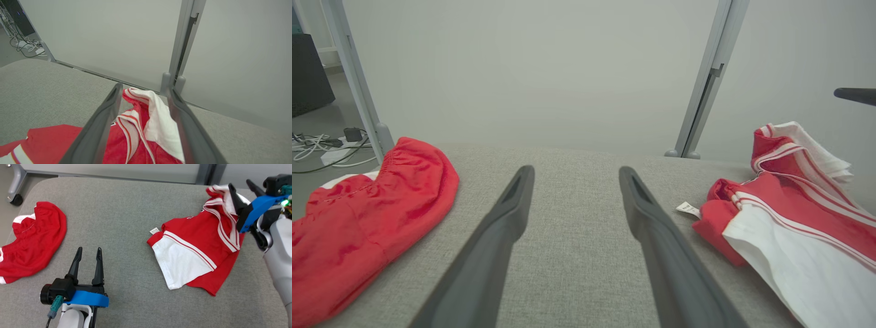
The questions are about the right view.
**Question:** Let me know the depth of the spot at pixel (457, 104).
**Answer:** about 0.673 metres

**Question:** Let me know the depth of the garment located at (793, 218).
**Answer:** about 0.221 metres

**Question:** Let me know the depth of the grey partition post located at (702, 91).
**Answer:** about 0.610 metres

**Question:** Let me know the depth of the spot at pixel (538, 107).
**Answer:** about 0.661 metres

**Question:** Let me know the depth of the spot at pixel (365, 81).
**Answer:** about 0.654 metres

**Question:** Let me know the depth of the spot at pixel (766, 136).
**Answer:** about 0.323 metres

